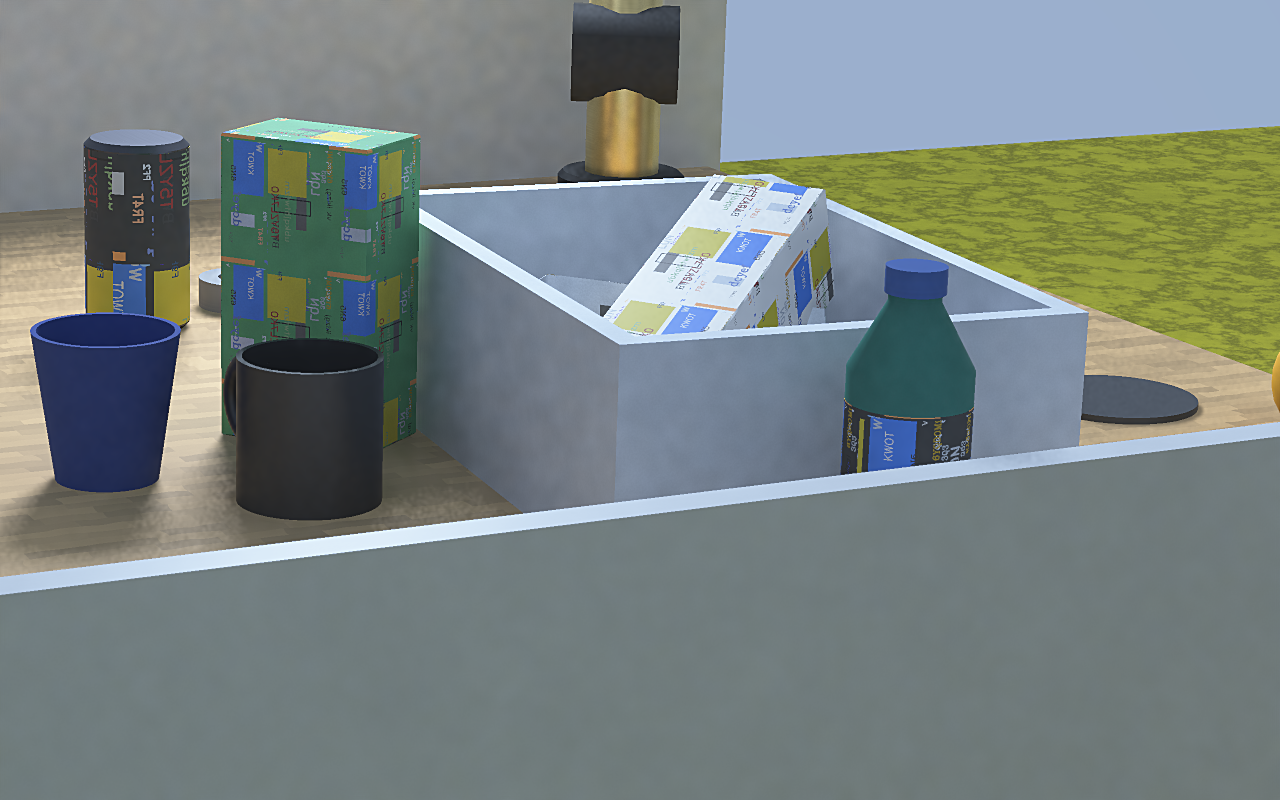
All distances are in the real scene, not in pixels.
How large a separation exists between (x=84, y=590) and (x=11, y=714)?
5.3cm

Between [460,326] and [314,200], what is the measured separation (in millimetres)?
105

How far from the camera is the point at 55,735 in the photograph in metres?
1.167

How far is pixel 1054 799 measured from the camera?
1.409 metres

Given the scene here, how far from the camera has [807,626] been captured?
131.9 centimetres

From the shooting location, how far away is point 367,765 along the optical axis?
1.234 metres

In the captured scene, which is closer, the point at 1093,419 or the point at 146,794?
the point at 146,794

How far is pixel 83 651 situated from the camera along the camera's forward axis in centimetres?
116.4

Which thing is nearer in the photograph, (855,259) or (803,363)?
(803,363)

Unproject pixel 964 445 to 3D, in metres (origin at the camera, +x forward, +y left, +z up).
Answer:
(1.475, -0.154, -0.022)

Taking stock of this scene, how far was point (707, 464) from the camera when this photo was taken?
59.83 inches

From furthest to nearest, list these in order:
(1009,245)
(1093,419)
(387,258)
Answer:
(1009,245) → (1093,419) → (387,258)

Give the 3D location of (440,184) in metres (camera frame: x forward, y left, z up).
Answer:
(2.471, 0.159, 0.172)

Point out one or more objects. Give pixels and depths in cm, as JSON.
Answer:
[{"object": "cup", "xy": [106, 396], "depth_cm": 161.0}, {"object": "mug", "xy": [307, 427], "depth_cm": 158.3}]

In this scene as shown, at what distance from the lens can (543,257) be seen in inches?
73.24

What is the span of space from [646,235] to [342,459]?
35.5cm

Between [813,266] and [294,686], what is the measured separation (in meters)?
0.611

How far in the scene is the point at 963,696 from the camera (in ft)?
4.491
